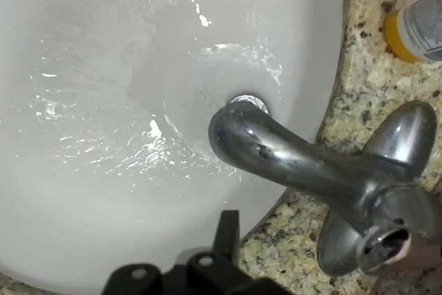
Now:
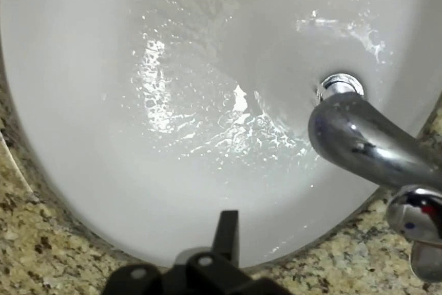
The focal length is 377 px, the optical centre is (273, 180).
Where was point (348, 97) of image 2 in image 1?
[242, 105]
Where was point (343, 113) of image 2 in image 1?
[238, 119]
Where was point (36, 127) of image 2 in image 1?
out of view
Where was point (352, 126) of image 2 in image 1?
[250, 131]
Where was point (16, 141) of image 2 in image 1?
out of view
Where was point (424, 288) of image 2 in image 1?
[331, 283]
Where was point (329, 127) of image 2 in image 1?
[228, 132]
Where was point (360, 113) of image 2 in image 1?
[254, 118]
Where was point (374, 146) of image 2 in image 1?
[269, 148]
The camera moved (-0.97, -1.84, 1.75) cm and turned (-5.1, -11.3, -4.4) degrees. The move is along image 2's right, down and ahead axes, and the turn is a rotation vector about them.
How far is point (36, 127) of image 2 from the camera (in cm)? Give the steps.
Same point in image 1: out of view, so can't triangulate
Depth ~ 31.1 cm
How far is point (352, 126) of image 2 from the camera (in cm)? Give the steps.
Same point in image 1: (250, 131)
Lens distortion: small
Corrected for the turn = (250, 131) rotated by (5.1, 11.3, 4.4) degrees = (330, 97)
Parallax in y = 97 - 126 = -29 px
Pixels from centre = 97 - 180 = -83 px
Depth = (focal length * move down - pixels from centre * move ahead) / parallax = (377 * (-1.84) - (-83) * 1.75) / (-29) = (-693.68 - (-145.25)) / (-29) = -548.43 / (-29) = 18.9 cm
